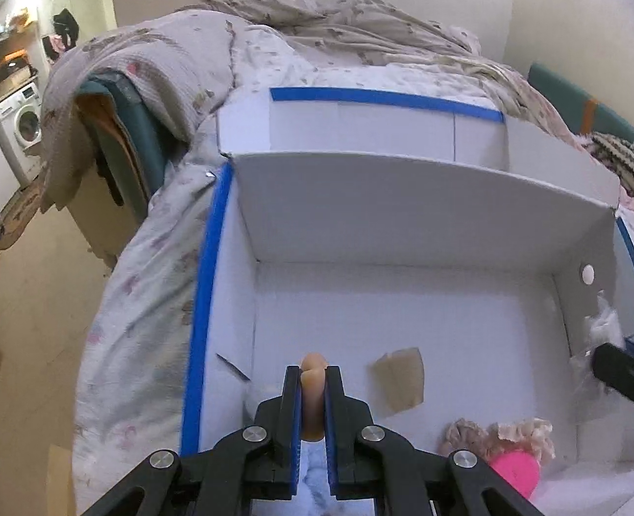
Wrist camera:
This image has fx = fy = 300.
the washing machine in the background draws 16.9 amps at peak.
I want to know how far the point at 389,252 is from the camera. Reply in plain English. The z-distance from the camera to the point at 389,252 is 0.254 metres.
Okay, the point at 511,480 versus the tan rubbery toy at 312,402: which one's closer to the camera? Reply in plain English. Checking the point at 511,480 against the tan rubbery toy at 312,402, the one with less depth is the tan rubbery toy at 312,402.
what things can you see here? white box, black gripper, tan rubbery object, scrunchie, pink item, blue tape, floral bedding, washing machine
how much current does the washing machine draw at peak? it draws 16.9 amps at peak.
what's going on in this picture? a black gripper is holding a small tan rubbery-looking object over an open white cardboard box on a bed with floral bedding.
